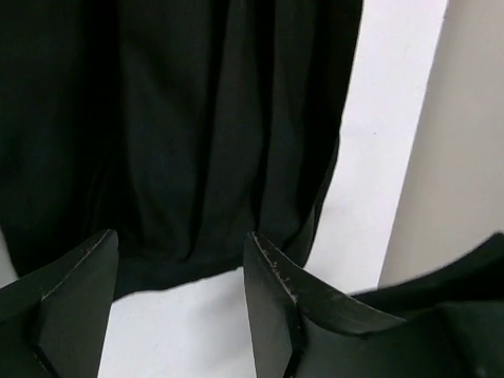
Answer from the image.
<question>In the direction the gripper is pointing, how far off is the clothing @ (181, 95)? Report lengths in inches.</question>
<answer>3.2 in</answer>
